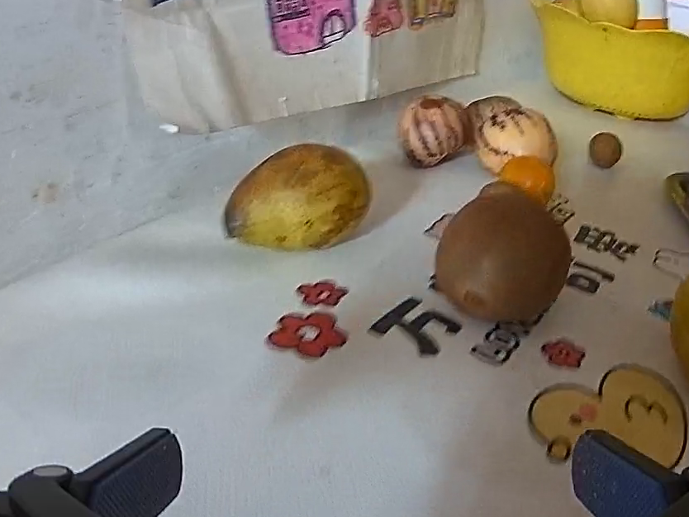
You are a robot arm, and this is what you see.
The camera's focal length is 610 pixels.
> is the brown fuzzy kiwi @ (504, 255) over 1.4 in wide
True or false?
true
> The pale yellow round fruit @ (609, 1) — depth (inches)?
18.3 in or so.
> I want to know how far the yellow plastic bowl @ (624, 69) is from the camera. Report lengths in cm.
Somewhere near 50.5 cm.
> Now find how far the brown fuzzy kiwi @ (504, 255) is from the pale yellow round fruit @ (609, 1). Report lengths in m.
Looks like 0.361 m.
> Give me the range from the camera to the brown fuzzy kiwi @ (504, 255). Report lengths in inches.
It's about 9.5 in away.
